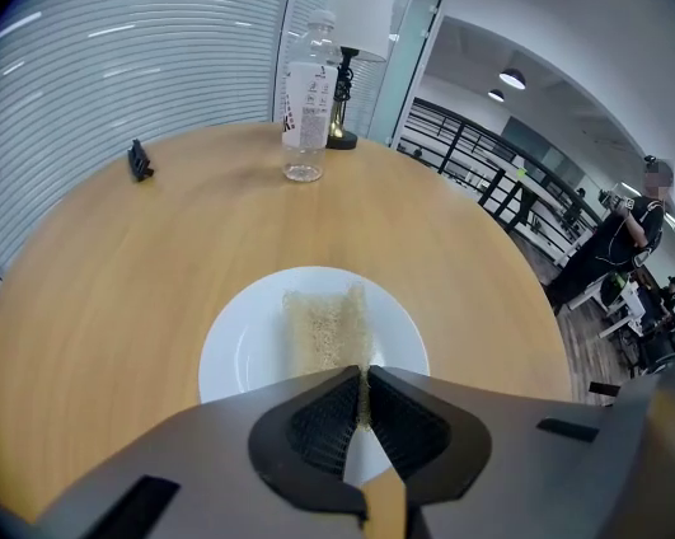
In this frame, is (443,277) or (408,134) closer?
(443,277)

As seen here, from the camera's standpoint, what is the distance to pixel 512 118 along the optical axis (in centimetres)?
235.4

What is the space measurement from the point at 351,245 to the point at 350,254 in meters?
0.014

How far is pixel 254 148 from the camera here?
1.183 ft

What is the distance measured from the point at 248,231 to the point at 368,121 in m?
1.820

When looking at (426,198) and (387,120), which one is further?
(387,120)

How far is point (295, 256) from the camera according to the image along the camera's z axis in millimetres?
188

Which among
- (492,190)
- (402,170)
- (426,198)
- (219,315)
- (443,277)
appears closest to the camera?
(219,315)

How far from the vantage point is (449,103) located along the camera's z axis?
2.507 metres

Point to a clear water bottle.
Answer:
[305,95]

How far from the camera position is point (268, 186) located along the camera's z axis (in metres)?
0.265

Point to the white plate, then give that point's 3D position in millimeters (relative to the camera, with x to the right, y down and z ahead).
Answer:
(242,345), at (-68, 52, 124)

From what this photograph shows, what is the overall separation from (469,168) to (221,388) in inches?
150.78

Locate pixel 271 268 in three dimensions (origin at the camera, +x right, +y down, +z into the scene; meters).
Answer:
(-0.061, -0.001, 0.175)

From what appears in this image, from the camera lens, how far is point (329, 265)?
0.617 ft

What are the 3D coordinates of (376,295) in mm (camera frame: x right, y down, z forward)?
(33, 22, 160)

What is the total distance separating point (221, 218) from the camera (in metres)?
0.209

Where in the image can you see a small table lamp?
(357, 20)

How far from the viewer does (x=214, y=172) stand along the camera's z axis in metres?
0.277

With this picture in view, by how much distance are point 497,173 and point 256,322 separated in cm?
237.6
